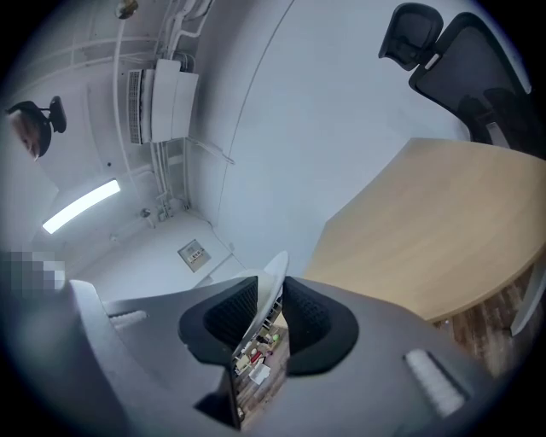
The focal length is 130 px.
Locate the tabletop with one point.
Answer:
(426, 230)

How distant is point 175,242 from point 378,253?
9.828ft

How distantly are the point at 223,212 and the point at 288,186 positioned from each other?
4.393 ft

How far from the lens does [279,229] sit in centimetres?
159.2

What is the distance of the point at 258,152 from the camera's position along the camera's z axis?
1.251 m

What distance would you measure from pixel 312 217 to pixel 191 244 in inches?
94.55

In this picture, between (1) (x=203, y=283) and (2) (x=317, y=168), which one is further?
(1) (x=203, y=283)

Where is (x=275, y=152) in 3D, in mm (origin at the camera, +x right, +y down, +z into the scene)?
(36, -603, 1151)

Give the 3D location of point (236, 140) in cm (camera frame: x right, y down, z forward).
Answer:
(-40.5, -86.5, 132.9)

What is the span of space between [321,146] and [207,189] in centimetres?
192.0

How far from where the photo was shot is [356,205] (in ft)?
2.624

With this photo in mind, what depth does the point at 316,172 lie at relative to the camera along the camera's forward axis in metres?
1.034

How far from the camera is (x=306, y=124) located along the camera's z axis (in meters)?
0.886

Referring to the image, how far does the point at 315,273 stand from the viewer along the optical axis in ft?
2.104

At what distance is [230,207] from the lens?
1.961m

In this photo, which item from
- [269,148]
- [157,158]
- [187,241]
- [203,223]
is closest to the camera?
[269,148]

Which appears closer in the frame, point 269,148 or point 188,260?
point 269,148

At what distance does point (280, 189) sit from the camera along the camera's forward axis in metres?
1.324
